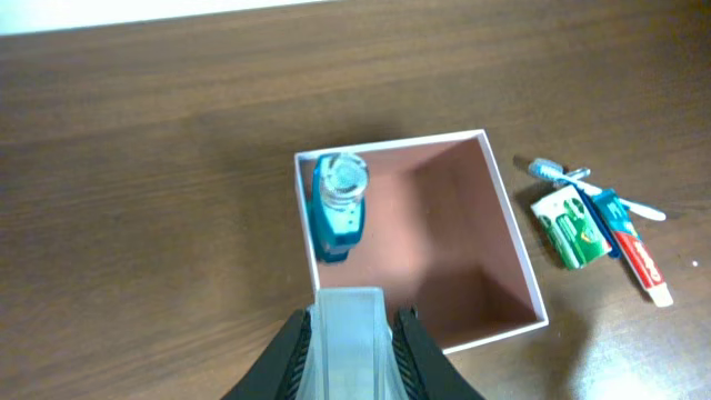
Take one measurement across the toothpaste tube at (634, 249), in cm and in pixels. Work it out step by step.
Actual span ~ 15.3 cm
Edge pixels: (601, 193), (667, 305)
Span in pixels = sqrt((667 - 601)**2 + (305 - 193)**2) = 130 px
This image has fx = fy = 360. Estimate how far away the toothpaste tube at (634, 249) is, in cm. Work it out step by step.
Distance from the camera = focal length * actual span / span in pixels = 360 * 15.3 / 130 = 42.4 cm
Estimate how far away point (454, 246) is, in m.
0.419
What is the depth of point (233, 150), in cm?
41.9
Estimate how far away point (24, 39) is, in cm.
42.5
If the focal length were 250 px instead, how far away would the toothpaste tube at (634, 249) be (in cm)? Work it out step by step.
Distance from the camera = focal length * actual span / span in pixels = 250 * 15.3 / 130 = 29.4 cm
